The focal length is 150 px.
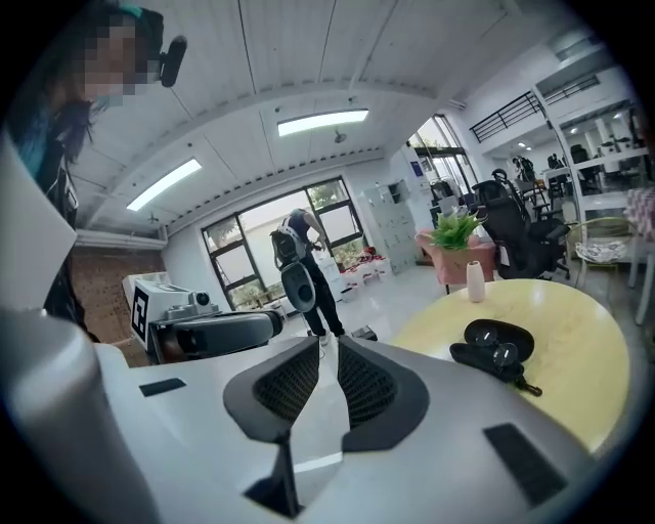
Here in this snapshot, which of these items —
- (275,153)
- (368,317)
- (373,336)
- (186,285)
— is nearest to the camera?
(373,336)

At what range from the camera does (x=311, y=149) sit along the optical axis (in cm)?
254.6

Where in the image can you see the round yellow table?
(583,358)

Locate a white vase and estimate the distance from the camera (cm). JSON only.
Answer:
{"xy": [471, 272], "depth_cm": 37.7}

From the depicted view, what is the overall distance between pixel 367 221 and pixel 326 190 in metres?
1.213

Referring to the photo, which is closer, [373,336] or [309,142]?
[373,336]

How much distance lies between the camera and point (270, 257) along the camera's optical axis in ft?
10.754

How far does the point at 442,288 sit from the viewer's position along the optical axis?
1.858 m

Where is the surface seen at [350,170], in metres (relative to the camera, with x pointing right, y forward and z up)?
(0.523, 3.297, 2.127)

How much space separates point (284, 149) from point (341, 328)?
2.861 metres

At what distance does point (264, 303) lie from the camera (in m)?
3.188

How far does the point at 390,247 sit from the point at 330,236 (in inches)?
53.19

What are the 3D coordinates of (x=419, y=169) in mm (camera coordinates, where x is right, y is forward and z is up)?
(2545, 3602, 2580)

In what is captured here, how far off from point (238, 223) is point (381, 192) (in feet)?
10.186

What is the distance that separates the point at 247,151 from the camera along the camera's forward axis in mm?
1927

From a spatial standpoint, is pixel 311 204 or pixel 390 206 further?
pixel 311 204

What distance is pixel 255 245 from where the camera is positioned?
3.214 metres

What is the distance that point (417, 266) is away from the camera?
2.970m

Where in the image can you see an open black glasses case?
(498, 338)

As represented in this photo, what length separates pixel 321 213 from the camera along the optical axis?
3.467m
